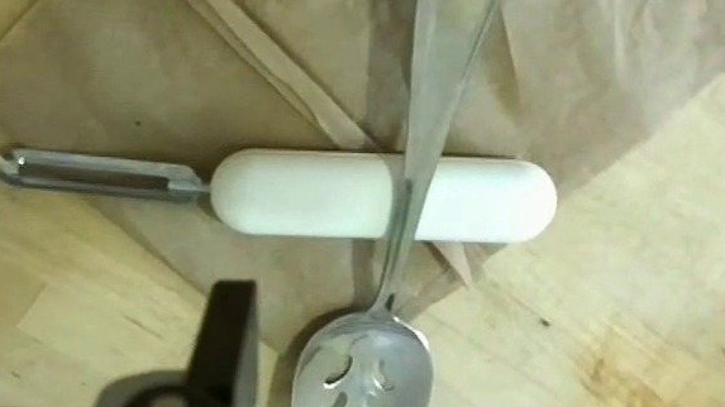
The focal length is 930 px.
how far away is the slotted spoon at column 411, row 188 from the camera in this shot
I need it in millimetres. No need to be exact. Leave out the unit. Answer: 300
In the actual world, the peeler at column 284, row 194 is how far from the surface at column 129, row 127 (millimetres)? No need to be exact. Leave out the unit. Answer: 55
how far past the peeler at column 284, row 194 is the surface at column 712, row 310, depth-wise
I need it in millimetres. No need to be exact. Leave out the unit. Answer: 52
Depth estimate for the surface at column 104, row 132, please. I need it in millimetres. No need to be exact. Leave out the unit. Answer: 298
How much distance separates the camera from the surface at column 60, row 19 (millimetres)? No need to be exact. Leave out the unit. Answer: 281
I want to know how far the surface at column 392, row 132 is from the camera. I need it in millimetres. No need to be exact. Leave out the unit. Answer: 305
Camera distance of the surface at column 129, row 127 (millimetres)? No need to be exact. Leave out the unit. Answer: 298
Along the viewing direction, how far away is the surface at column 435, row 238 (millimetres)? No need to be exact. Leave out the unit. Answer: 307
